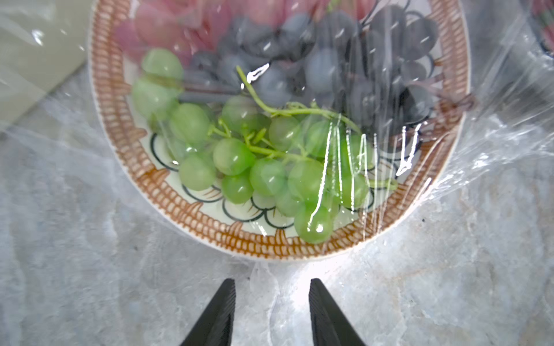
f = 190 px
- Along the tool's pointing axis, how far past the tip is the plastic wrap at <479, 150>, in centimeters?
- Looks like 7 centimeters.
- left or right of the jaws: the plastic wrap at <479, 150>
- Going by the photo, right.
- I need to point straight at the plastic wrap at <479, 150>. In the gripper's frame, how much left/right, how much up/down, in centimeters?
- Move the gripper 15 centimeters right and 4 centimeters up.
